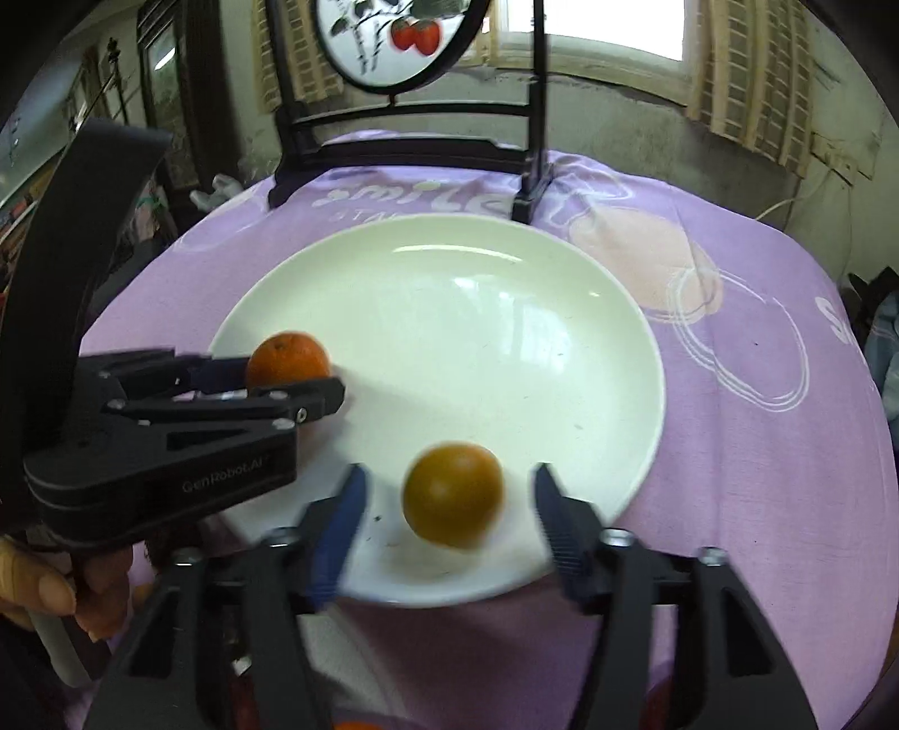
Which has the larger depth value, the black wooden stand or the greenish-yellow citrus? -> black wooden stand
In the real world, how wide is the greenish-yellow citrus? Give it in inches. Digits only. -> 1.5
